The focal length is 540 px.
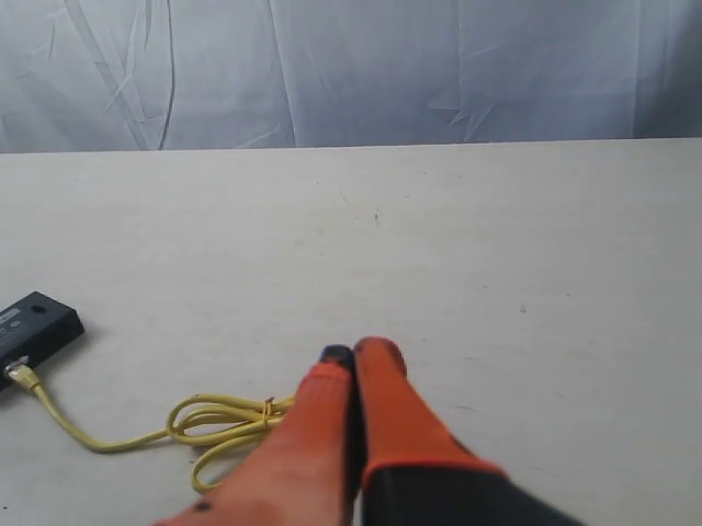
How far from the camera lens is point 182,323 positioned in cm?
42.3

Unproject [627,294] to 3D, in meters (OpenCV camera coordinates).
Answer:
(0.207, 0.040, 0.406)

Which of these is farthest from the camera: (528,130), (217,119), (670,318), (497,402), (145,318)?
(217,119)

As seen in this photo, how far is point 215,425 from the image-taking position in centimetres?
33.3

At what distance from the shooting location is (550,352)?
0.363 meters

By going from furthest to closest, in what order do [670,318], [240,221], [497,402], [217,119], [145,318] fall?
1. [217,119]
2. [240,221]
3. [145,318]
4. [670,318]
5. [497,402]

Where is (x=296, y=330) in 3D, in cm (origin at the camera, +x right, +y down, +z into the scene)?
(-4.0, 6.7, 40.5)

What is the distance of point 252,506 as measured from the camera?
0.205ft

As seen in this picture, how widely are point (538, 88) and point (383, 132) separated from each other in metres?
0.221

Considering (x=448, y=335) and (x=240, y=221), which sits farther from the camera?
(x=240, y=221)

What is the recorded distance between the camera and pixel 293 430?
8.2cm

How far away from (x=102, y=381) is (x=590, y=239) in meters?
0.404

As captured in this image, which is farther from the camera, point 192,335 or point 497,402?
point 192,335

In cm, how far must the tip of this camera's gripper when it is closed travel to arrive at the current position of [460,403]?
23.4

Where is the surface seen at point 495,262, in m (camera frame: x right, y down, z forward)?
(0.122, 0.018, 0.455)

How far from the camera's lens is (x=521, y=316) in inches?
15.58

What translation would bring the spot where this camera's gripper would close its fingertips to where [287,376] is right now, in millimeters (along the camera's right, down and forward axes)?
(-43, 58, 246)

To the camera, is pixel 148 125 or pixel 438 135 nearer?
pixel 438 135

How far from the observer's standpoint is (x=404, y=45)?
2.426ft

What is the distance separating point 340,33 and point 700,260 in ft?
1.721

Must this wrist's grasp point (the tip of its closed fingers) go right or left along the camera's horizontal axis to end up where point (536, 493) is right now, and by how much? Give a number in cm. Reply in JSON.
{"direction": "right", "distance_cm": 9.5}

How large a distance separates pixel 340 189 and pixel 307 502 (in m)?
0.541

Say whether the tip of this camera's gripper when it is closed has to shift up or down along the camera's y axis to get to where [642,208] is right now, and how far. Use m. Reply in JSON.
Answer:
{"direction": "up", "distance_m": 0.064}

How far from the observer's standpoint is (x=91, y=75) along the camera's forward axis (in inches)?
33.91

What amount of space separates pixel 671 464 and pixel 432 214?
29.7 centimetres

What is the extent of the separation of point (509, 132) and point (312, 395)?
0.738 meters

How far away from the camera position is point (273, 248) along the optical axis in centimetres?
50.6
